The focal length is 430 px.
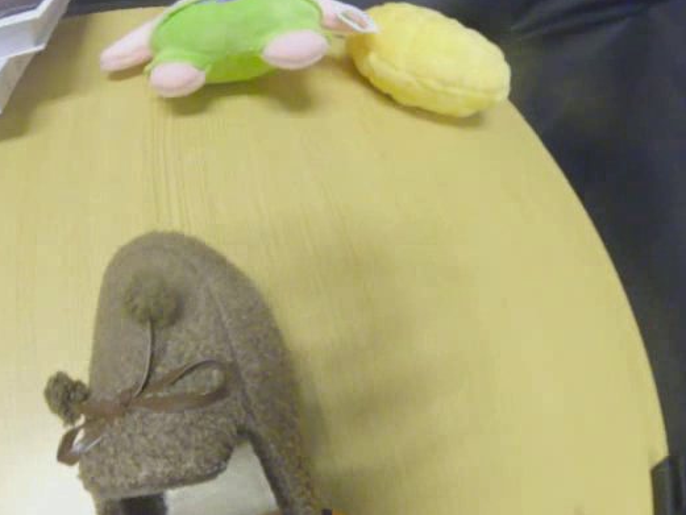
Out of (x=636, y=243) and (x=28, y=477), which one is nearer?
(x=28, y=477)

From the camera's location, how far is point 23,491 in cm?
14.3

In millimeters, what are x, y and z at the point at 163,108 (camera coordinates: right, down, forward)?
(-142, -151, 321)

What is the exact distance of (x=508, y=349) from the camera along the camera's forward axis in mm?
292

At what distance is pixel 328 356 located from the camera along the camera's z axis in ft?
0.799

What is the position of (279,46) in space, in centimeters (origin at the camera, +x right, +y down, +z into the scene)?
(-4.2, -18.4, 28.3)

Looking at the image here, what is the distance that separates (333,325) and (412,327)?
0.054 metres

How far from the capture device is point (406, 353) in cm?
26.2

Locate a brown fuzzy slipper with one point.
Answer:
(184, 393)

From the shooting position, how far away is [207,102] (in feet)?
1.114

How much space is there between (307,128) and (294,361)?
0.228 meters

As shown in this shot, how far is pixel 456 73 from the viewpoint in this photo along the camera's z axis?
37.5 cm

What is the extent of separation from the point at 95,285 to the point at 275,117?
217 millimetres

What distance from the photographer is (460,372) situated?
0.267m

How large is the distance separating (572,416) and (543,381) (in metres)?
0.044

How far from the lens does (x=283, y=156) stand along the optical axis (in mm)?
326

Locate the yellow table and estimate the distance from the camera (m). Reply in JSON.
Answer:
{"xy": [418, 300], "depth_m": 0.287}

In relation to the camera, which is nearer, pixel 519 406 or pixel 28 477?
pixel 28 477

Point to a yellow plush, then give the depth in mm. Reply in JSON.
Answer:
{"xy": [429, 59], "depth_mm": 370}

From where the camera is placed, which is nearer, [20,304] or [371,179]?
[20,304]
